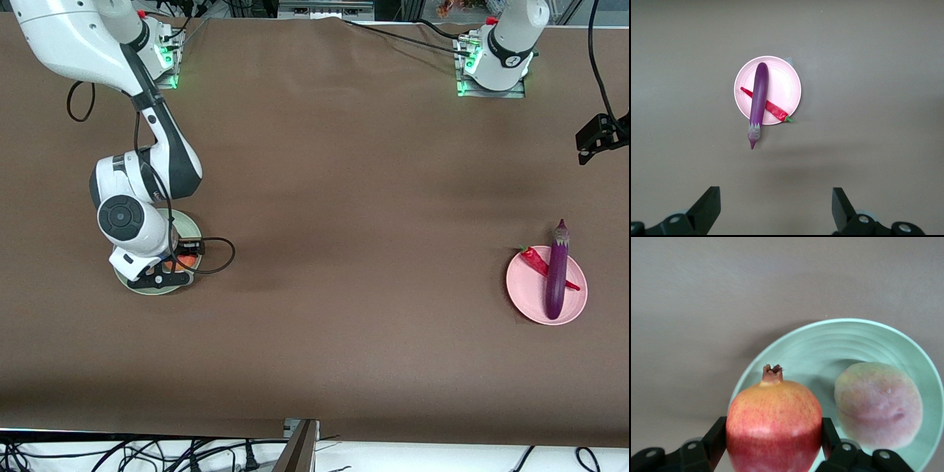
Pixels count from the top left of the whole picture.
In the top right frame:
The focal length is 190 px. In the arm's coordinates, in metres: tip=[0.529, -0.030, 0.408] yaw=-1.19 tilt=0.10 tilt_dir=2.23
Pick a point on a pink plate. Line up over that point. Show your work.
Pink plate: at (788, 83)
Spot straight below the gripper: (798, 124)
Gap right in the image ≈ -0.030 m
Gap up in the image ≈ 0.123 m
Image right, in the arm's axes = (cos(yaw), sin(yaw)) = (cos(-1.19), sin(-1.19)) = (0.372, -0.928)
Image up, in the arm's axes = (-sin(yaw), cos(yaw)) = (0.928, 0.372)
Move = gap right * image right + gap up * image up = -0.030 * (0.372, -0.928) + 0.123 * (0.928, 0.372) = (0.103, 0.074) m
New position = tip + move = (0.529, -0.030) + (0.103, 0.074) = (0.632, 0.044) m
Distance to move = sqrt(0.103^2 + 0.074^2) = 0.127 m
Lined up before moving (within 0.02 m)? 0.127 >= 0.02, so no
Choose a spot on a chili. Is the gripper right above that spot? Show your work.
Chili: at (770, 107)
Spot straight below the gripper: (798, 124)
Gap right in the image ≈ -0.083 m
Gap up in the image ≈ 0.054 m
Image right, in the arm's axes = (cos(yaw), sin(yaw)) = (cos(-1.19), sin(-1.19)) = (0.372, -0.928)
Image up, in the arm's axes = (-sin(yaw), cos(yaw)) = (0.928, 0.372)
Move = gap right * image right + gap up * image up = -0.083 * (0.372, -0.928) + 0.054 * (0.928, 0.372) = (0.019, 0.097) m
New position = tip + move = (0.529, -0.030) + (0.019, 0.097) = (0.548, 0.067) m
Distance to move = sqrt(0.019^2 + 0.097^2) = 0.099 m
Lined up (within 0.02 m)? 0.099 >= 0.02, so no
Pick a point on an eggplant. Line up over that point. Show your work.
Eggplant: at (757, 100)
Spot straight below the gripper: (798, 124)
Gap right in the image ≈ -0.109 m
Gap up in the image ≈ 0.074 m
Image right, in the arm's axes = (cos(yaw), sin(yaw)) = (cos(-1.19), sin(-1.19)) = (0.372, -0.928)
Image up, in the arm's axes = (-sin(yaw), cos(yaw)) = (0.928, 0.372)
Move = gap right * image right + gap up * image up = -0.109 * (0.372, -0.928) + 0.074 * (0.928, 0.372) = (0.028, 0.129) m
New position = tip + move = (0.529, -0.030) + (0.028, 0.129) = (0.557, 0.099) m
Distance to move = sqrt(0.028^2 + 0.129^2) = 0.132 m
Lined up before moving (within 0.02 m)? 0.132 >= 0.02, so no
